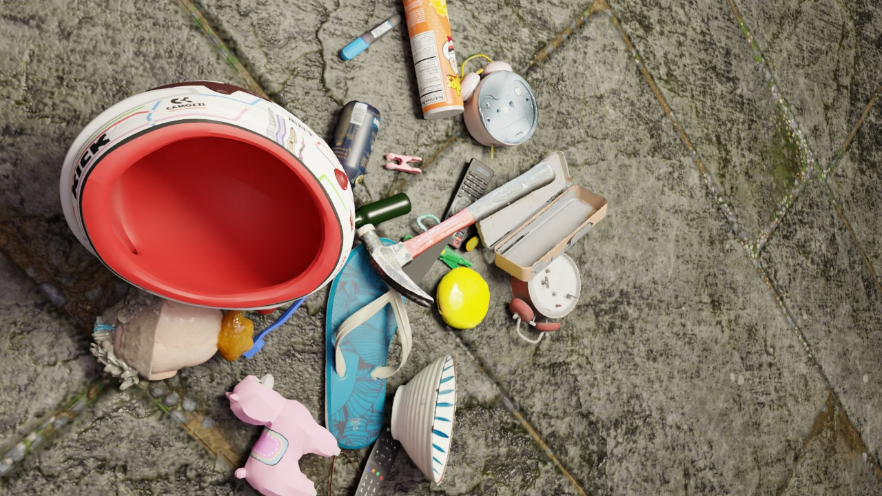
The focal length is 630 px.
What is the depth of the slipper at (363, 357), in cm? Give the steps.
Edge pixels: (363, 245), (357, 448)
True size across the line of sight ≈ 27.9 cm
Size in the image = √((363 − 357)² + (448 − 245)²) = 203 px
Depth = focal length × true size / size in the image = 630 × 27.9 / 203 = 86.6 cm
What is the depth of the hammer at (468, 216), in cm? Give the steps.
Edge pixels: (362, 242), (555, 172)
True size across the line of sight ≈ 29.8 cm
Size in the image = √((555 − 362)² + (242 − 172)²) = 205 px
Depth = focal length × true size / size in the image = 630 × 29.8 / 205 = 91.6 cm
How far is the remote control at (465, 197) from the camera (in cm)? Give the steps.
Edge pixels: (484, 163), (448, 243)
True size across the line of sight ≈ 13.5 cm
Size in the image = √((484 − 448)² + (243 − 163)²) = 88 px
Depth = focal length × true size / size in the image = 630 × 13.5 / 88 = 96.6 cm
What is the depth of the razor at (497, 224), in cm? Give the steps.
Edge pixels: (478, 233), (525, 208)
True size across the line of sight ≈ 8.5 cm
Size in the image = √((525 − 478)² + (233 − 208)²) = 53 px
Depth = focal length × true size / size in the image = 630 × 8.5 / 53 = 101.0 cm
